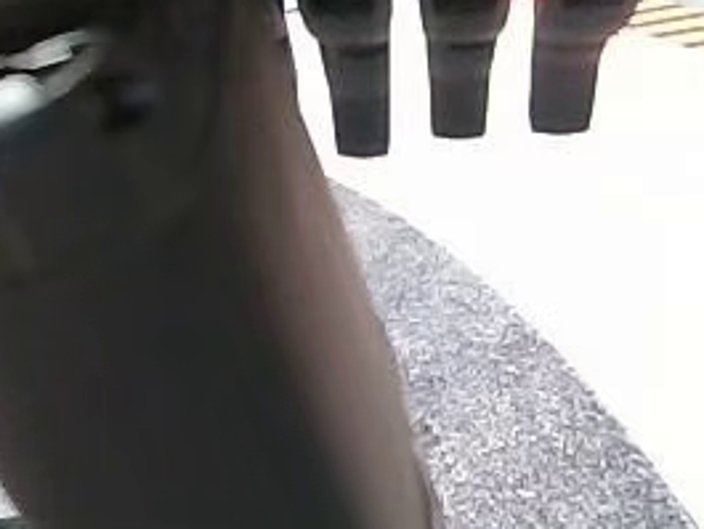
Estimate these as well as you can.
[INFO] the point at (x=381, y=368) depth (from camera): 8cm
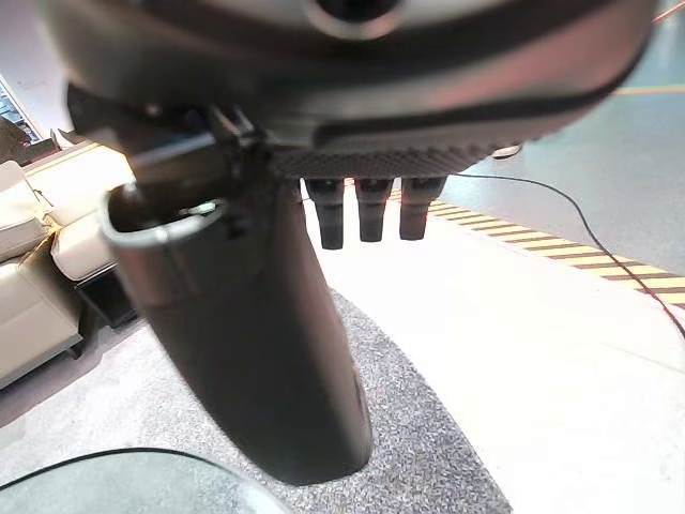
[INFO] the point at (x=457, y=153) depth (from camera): 6cm
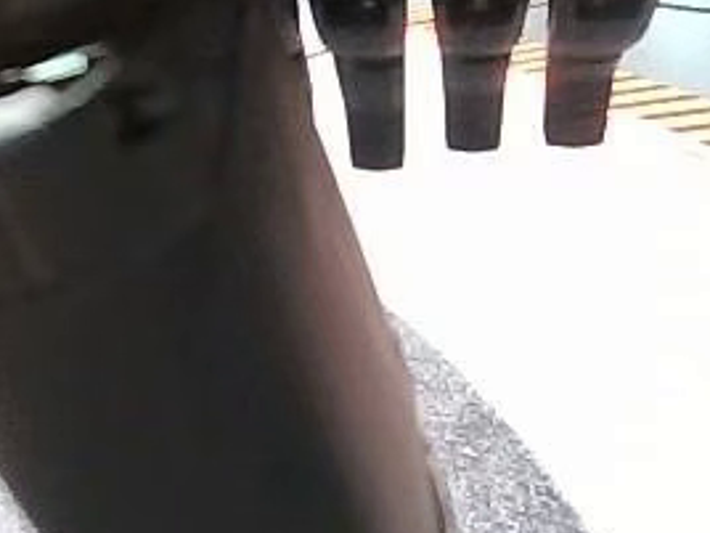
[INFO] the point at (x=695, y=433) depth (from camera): 67cm
